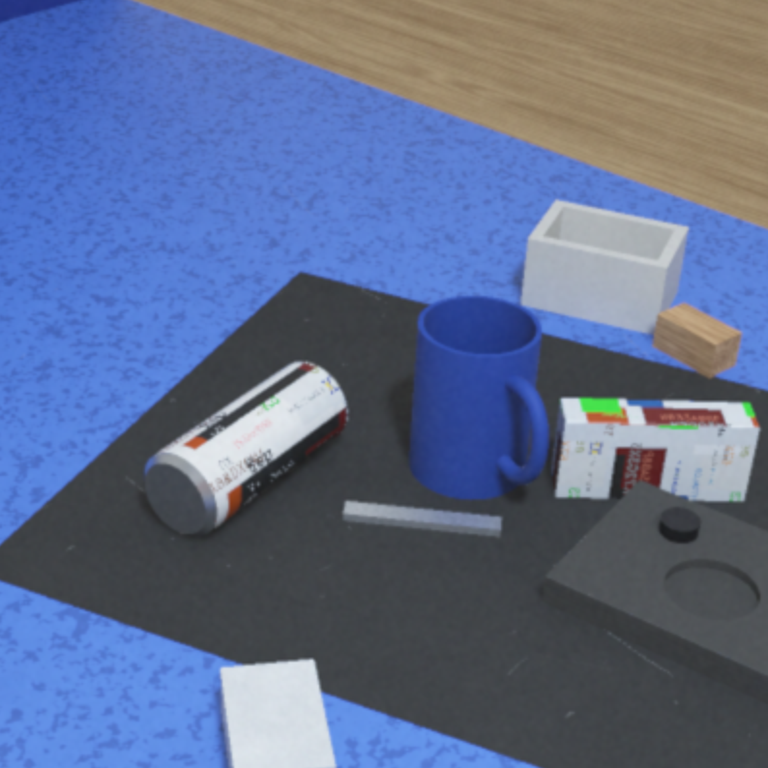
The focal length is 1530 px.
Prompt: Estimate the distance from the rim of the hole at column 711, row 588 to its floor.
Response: 0.006 metres.

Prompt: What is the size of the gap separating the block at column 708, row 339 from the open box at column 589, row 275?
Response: 0.009 metres.

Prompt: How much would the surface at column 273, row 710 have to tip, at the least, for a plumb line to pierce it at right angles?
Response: 0 deg.

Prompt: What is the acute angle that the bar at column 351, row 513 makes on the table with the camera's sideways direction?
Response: 6 deg.

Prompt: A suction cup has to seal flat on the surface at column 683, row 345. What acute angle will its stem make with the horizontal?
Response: 0 deg.

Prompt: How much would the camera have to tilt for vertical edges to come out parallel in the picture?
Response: 32 deg.

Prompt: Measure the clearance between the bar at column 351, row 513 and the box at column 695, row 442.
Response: 0.045 metres.

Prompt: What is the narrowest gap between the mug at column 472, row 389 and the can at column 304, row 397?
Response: 0.039 metres.

